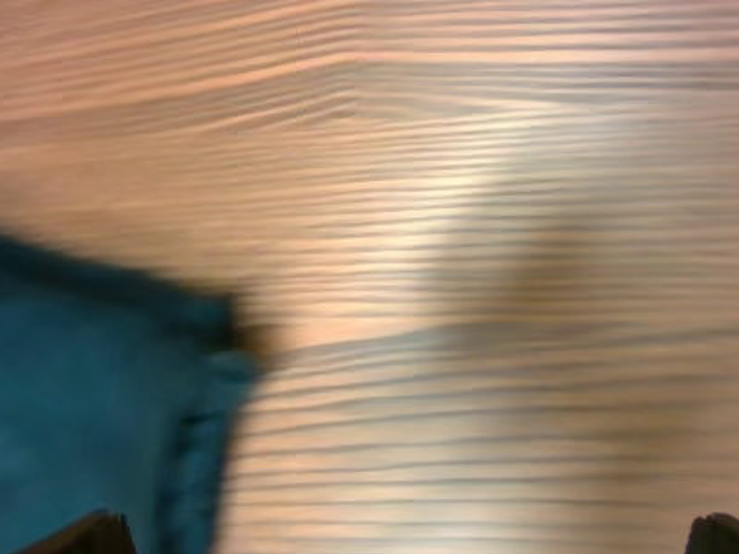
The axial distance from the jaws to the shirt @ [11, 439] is 13.6 centimetres.
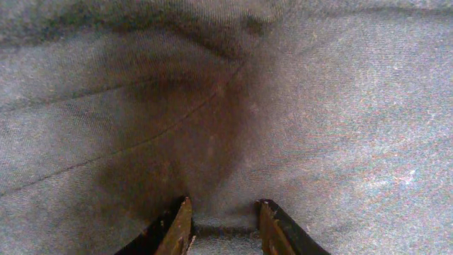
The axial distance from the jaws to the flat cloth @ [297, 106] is 1.2 centimetres.
